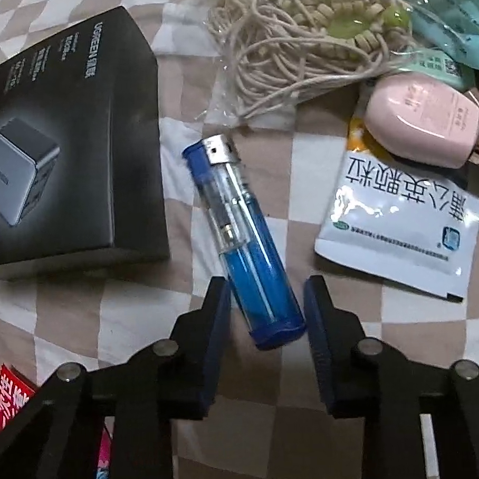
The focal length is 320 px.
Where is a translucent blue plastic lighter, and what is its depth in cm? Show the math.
Pixel: (243, 240)
Opposite edges: (200, 139), (284, 345)
Size in pixels = √((284 - 200)² + (345 - 139)²) = 222 px
Real size ≈ 8.7 cm
Distance from the camera = focal length × real size / size in pixels = 320 × 8.7 / 222 = 12.5 cm
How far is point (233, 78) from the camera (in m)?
0.135
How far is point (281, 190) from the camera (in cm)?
12.9
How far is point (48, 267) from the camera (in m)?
0.103
